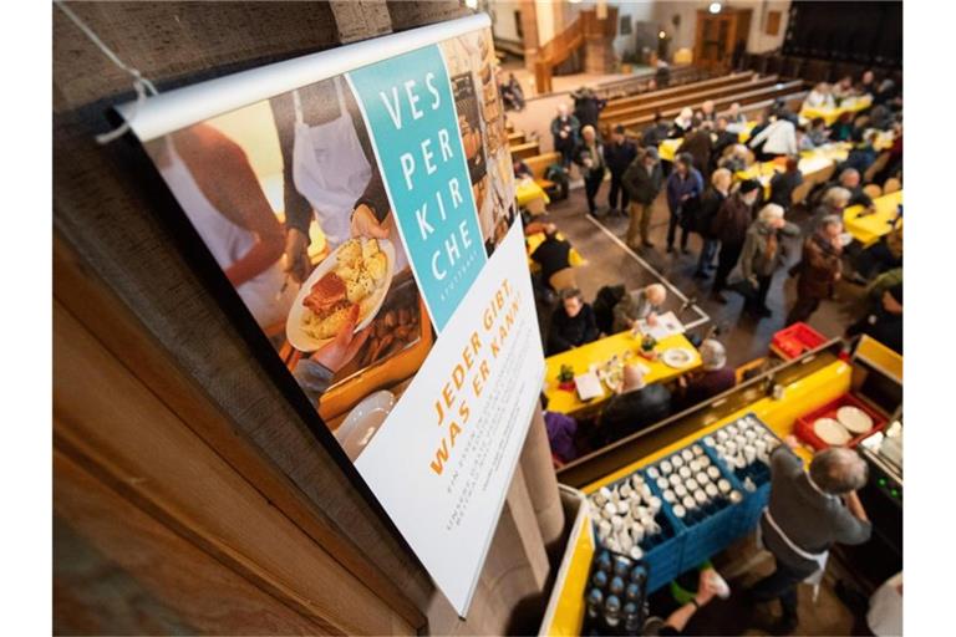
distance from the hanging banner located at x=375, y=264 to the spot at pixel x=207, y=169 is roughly 0.5 metres
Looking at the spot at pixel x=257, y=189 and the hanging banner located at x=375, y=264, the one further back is the hanging banner located at x=375, y=264.
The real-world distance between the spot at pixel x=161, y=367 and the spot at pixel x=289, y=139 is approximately 0.6 metres.
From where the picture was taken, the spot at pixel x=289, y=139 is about 1.3 metres away.
